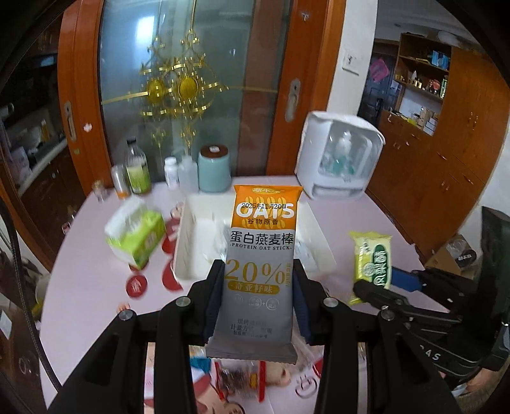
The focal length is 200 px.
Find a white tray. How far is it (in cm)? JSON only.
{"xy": [206, 211], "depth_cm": 51.8}
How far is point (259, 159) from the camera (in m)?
0.745
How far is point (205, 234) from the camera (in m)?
0.501
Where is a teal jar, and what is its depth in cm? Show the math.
Pixel: (215, 178)
Endpoints: (198, 169), (229, 167)
Size in pixels = √((229 − 198)² + (169 − 167)²) = 31 px
Real size ≈ 9.7 cm
Depth = focal length × real size / size in pixels = 200 × 9.7 / 31 = 62.6 cm
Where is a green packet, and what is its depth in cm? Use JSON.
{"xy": [372, 250], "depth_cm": 15.8}
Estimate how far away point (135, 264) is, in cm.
38.4
